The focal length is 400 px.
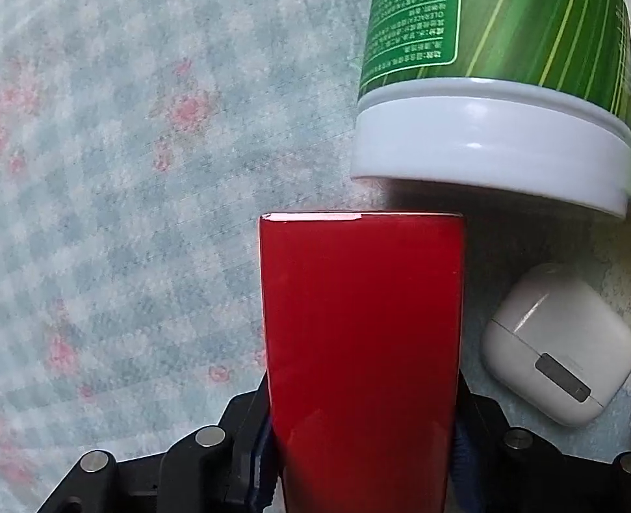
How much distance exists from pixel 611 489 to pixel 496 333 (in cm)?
6.2

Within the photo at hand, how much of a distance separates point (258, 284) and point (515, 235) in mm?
82

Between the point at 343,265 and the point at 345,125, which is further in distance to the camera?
the point at 345,125

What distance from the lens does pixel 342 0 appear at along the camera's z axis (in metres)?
0.112

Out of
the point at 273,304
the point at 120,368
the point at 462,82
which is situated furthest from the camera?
the point at 120,368

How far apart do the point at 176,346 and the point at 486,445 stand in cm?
9.6

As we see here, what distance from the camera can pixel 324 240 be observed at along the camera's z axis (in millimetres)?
78

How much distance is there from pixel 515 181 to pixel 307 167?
7.0cm

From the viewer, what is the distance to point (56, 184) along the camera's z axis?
122 millimetres

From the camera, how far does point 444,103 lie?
2.41 inches

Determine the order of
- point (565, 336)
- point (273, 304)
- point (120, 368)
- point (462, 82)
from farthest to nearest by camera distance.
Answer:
point (120, 368) → point (565, 336) → point (273, 304) → point (462, 82)

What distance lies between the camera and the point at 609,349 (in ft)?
0.330

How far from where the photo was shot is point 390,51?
0.071m

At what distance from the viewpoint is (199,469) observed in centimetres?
6.7

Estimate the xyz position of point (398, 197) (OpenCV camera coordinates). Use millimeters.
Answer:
(24, -18, 116)

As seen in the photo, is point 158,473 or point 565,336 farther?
point 565,336

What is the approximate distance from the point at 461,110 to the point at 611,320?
94 millimetres

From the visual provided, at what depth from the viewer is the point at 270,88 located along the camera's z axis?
0.378ft

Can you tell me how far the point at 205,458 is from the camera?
71 millimetres

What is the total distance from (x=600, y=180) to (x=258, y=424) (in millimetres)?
86

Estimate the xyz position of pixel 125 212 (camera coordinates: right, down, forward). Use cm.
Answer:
(-6.3, -1.4, 12.1)

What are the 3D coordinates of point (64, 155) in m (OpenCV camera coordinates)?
(-0.092, -0.036, 0.121)

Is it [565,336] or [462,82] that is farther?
[565,336]
